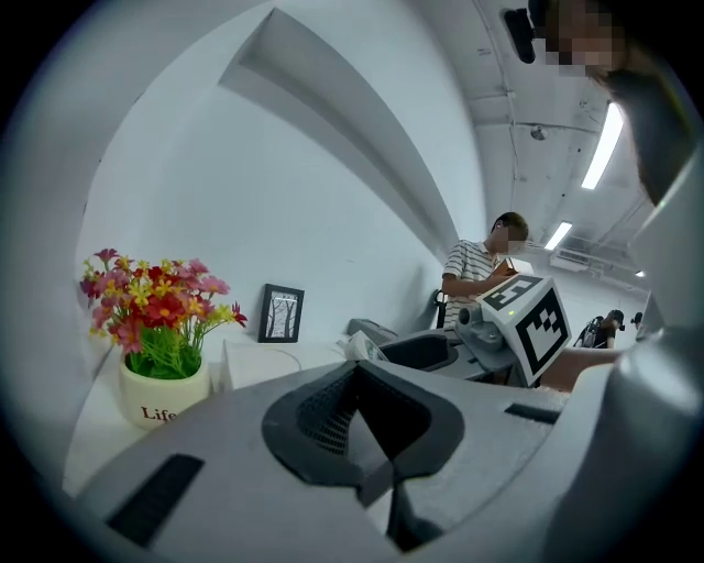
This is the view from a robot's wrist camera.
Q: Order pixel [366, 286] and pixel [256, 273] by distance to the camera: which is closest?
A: Pixel [256, 273]
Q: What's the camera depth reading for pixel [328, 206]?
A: 486 millimeters
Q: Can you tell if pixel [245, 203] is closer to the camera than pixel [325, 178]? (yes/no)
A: Yes
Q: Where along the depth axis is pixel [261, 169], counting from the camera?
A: 329 millimeters
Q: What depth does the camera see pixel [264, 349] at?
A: 243 millimeters
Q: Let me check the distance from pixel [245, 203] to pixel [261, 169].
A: 94 millimeters
